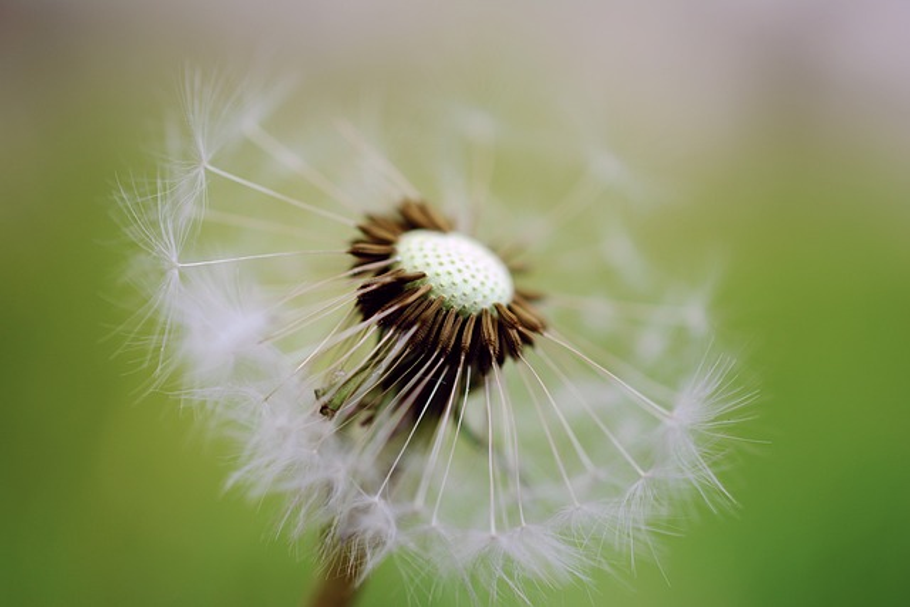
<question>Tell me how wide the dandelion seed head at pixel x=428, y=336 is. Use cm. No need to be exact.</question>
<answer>4 centimetres</answer>
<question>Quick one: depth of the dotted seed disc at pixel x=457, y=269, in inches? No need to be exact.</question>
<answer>3 inches</answer>
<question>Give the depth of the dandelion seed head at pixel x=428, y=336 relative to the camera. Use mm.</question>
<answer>83 millimetres</answer>
